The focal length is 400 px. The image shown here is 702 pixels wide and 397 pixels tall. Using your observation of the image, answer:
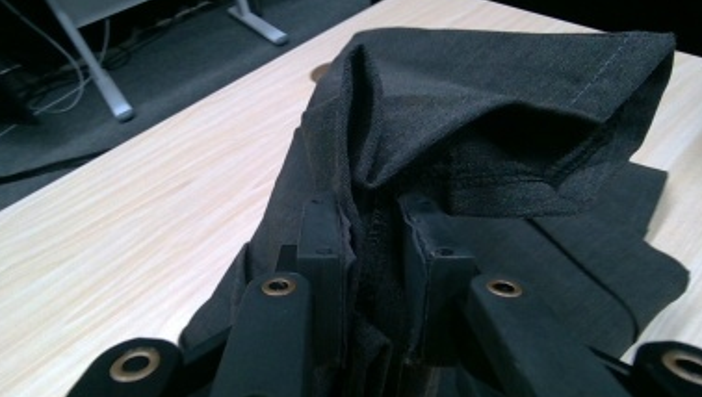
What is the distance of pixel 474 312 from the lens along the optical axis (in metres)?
0.071

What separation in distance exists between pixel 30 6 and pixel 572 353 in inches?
87.93

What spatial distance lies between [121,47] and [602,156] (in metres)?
2.518

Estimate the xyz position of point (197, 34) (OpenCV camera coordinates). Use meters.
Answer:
(-0.824, -0.882, 2.139)

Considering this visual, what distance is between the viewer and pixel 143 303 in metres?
0.299

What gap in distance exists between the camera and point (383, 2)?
1.973ft

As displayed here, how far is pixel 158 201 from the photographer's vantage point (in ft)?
1.219

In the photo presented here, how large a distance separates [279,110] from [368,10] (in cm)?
25.1

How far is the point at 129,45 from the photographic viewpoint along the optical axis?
2.132m

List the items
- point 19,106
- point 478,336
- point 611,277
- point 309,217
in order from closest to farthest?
point 478,336 < point 309,217 < point 611,277 < point 19,106

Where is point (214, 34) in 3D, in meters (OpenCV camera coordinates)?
(-0.726, -0.872, 2.118)

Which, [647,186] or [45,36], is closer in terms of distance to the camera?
[647,186]

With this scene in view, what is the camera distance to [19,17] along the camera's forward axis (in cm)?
164.0

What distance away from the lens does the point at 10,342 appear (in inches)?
11.31

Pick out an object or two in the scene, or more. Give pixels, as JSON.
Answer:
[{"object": "fabric", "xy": [498, 102]}]

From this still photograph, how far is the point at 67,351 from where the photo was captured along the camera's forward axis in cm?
27.9

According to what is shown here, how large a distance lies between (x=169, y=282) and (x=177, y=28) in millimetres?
2306

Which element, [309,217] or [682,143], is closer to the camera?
[309,217]
